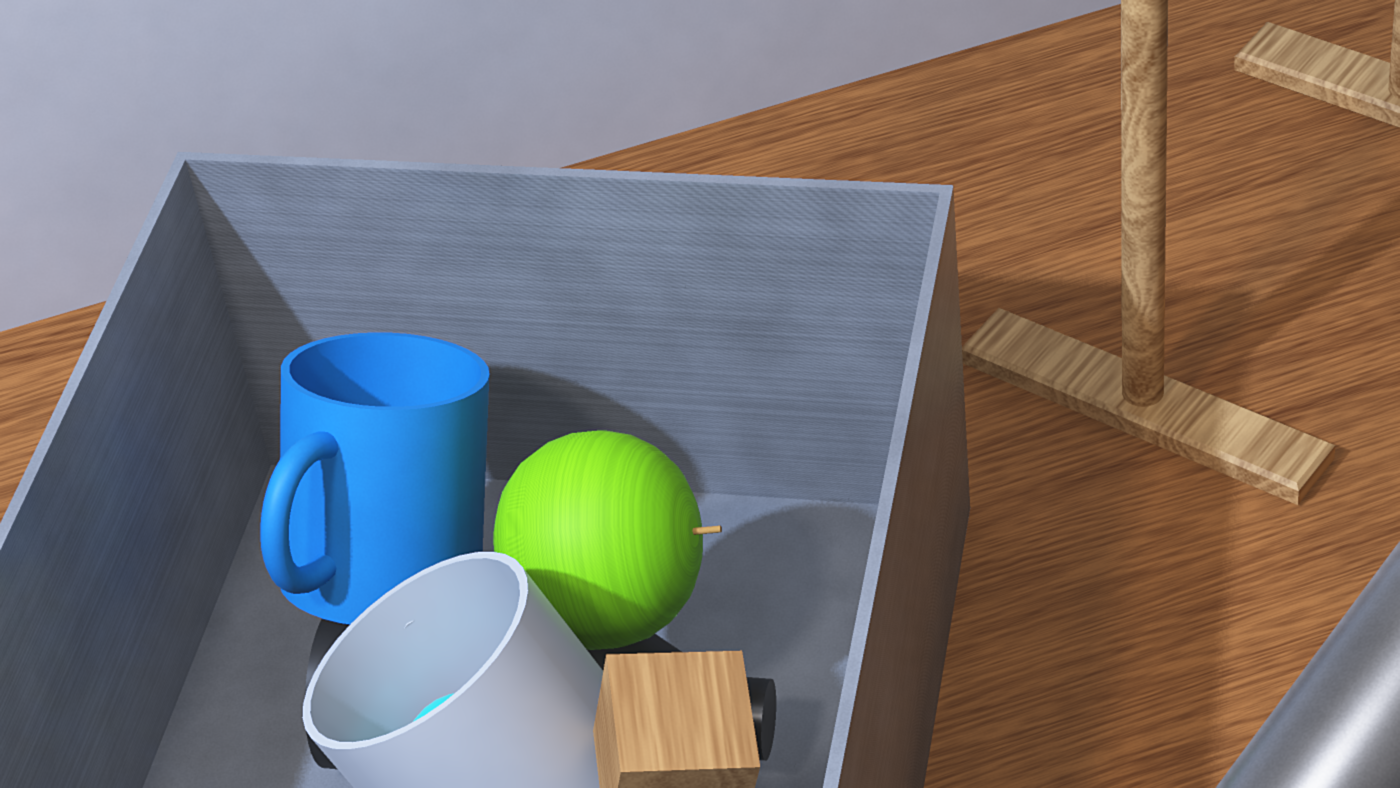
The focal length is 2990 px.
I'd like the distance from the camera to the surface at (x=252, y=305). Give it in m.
1.198
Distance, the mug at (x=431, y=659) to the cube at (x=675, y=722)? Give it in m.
0.134
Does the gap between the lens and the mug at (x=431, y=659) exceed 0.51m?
Yes
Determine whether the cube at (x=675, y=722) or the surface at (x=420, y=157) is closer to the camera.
cube at (x=675, y=722)
